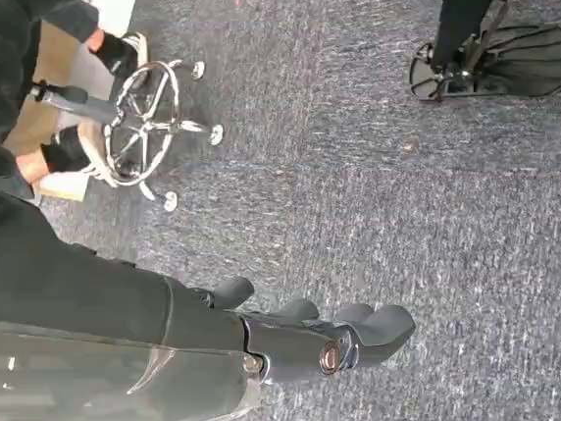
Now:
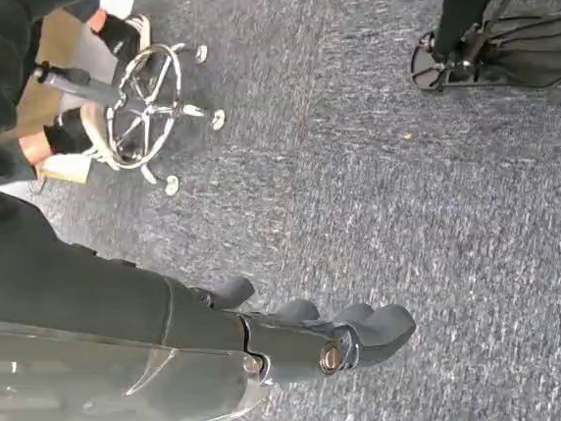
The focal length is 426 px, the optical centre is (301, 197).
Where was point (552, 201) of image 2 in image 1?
[557, 209]
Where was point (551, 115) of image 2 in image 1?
[552, 123]
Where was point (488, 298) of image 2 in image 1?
[495, 310]
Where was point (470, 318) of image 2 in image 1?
[477, 330]
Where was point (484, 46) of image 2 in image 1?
[482, 56]
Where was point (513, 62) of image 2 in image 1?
[512, 71]
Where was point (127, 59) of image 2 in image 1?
[125, 76]
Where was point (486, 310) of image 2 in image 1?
[494, 322]
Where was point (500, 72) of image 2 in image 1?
[499, 81]
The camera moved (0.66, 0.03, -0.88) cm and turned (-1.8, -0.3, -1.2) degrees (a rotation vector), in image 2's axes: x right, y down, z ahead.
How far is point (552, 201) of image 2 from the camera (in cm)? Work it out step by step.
Same point in image 1: (557, 209)
Lens distortion: small
Corrected for the turn = (557, 209) rotated by (1.8, 0.3, 1.2) degrees = (560, 201)
Shift in x = 560 - 552 = 8 px, too small to triangulate
Estimated depth ≈ 68.1 cm
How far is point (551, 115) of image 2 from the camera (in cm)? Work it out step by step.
Same point in image 1: (552, 123)
Lens distortion: small
Corrected for the turn = (552, 123) rotated by (1.8, 0.3, 1.2) degrees = (558, 114)
Shift in x = 558 - 551 = 7 px, too small to triangulate
Estimated depth ≈ 70.5 cm
